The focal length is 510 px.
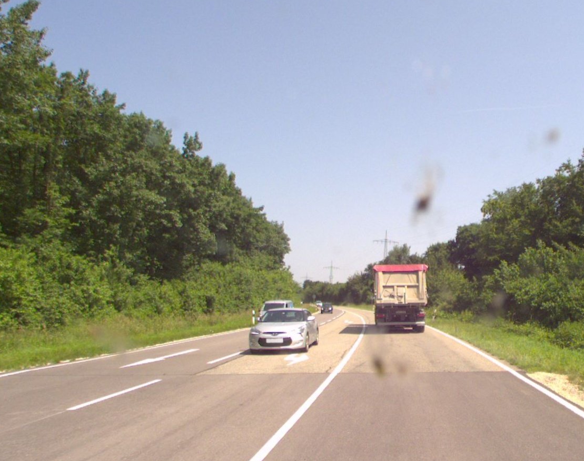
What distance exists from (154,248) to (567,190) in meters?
38.6

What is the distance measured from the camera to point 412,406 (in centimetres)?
703

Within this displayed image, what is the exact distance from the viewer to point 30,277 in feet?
72.5

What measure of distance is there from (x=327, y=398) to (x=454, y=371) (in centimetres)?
379

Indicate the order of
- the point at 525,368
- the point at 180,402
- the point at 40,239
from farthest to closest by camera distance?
the point at 40,239, the point at 525,368, the point at 180,402

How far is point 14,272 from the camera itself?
69.5 feet

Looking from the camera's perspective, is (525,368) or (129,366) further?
(129,366)

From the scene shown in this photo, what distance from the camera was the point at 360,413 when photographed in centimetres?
679

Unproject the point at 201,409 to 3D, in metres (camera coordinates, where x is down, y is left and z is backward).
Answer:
(2.63, 1.29, -7.70)

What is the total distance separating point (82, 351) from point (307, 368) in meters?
8.59

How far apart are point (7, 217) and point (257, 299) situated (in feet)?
72.7

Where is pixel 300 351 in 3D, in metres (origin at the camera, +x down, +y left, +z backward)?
(3.81, -0.36, -16.20)

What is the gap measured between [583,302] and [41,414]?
18.6 meters

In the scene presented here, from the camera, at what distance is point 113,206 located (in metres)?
41.7

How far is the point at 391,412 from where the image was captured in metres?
6.70

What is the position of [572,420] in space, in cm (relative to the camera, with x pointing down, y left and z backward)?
(234, -353, -567)

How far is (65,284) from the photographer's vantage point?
26.5m

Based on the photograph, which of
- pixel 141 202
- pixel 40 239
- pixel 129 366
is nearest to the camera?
pixel 129 366

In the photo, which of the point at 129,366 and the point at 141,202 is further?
the point at 141,202

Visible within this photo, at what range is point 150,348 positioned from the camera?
19.2 metres

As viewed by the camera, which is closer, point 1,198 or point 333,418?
point 333,418

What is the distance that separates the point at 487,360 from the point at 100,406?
345 inches

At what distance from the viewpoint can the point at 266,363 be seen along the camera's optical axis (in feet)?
43.2
